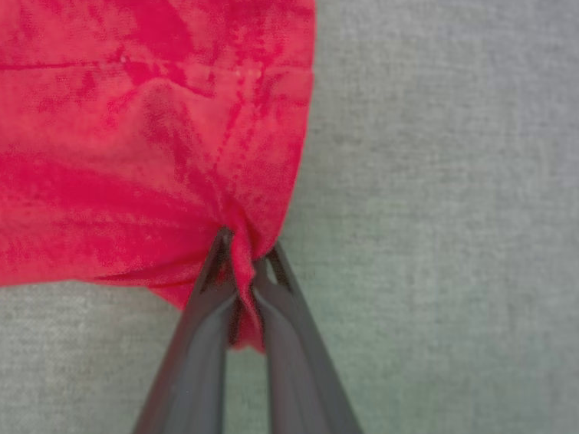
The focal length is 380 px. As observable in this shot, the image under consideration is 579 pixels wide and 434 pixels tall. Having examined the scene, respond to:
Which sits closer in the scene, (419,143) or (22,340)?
(22,340)

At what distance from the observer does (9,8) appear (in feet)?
0.272

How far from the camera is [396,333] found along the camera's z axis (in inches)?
4.33

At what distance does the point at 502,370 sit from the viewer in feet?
0.386

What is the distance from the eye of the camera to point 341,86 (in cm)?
10.8

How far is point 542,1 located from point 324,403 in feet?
0.456

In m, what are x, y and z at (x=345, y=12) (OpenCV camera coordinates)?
(0.016, -0.058, 0.109)

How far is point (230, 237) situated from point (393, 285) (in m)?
0.049

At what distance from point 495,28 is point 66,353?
15.4 centimetres

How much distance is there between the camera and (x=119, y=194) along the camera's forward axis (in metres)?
0.089

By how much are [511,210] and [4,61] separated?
14.5 centimetres

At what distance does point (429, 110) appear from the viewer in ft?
0.373

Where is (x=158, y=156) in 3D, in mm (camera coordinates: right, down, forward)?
(-32, -15, 90)

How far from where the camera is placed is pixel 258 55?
3.89 inches

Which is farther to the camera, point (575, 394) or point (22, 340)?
point (575, 394)

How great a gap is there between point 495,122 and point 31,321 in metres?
0.140

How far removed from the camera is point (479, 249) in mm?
116

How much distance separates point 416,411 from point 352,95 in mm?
92

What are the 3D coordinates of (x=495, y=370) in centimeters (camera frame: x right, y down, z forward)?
(6.0, 4.5, 11.7)

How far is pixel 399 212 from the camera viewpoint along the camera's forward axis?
110mm
